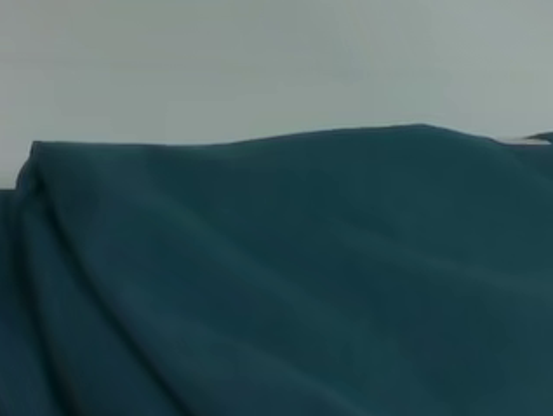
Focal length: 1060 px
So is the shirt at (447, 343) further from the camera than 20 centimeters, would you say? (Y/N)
Y.
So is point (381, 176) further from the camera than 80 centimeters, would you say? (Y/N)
N.
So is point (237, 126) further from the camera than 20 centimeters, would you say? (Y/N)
Y.
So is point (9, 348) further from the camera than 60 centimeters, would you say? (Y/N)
N.
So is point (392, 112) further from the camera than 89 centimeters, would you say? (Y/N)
N.
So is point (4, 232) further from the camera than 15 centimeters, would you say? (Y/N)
Y.
